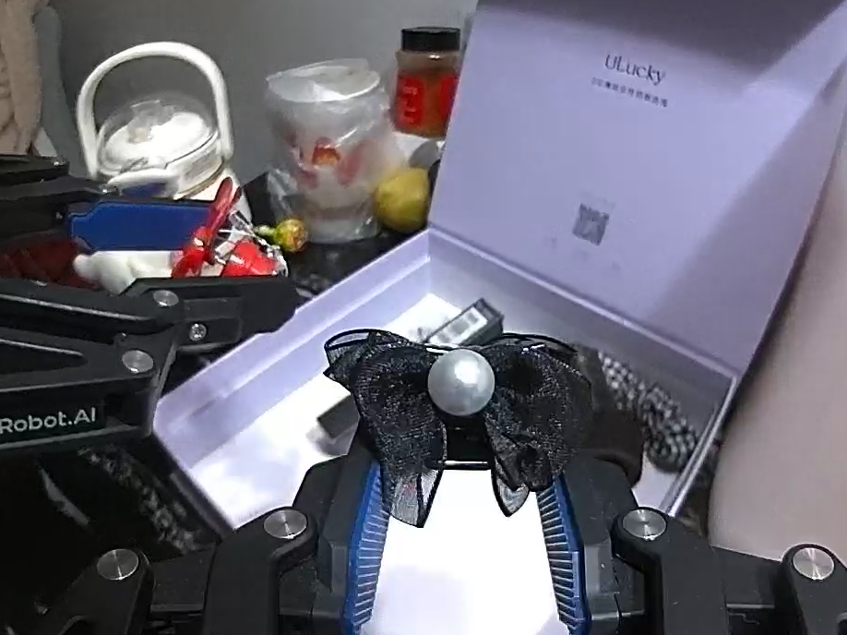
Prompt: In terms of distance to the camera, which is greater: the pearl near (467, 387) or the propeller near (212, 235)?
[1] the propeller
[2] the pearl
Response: 1

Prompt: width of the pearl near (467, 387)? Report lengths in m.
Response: 0.012 meters

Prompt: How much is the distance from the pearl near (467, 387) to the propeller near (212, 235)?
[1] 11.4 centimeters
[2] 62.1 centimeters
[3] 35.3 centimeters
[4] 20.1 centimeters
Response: 1

